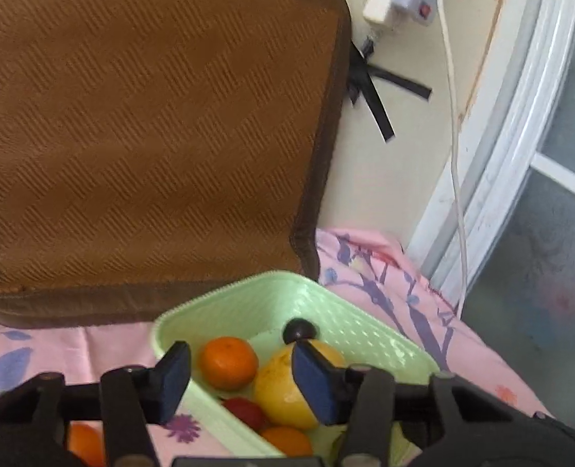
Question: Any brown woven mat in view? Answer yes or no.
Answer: yes

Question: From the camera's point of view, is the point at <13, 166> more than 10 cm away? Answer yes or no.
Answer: yes

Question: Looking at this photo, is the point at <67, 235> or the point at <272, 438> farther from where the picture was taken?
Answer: the point at <67, 235>

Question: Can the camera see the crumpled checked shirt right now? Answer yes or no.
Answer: no

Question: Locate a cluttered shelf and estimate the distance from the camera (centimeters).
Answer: cluttered shelf not visible

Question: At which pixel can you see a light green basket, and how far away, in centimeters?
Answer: <372, 324>, 31.3 cm

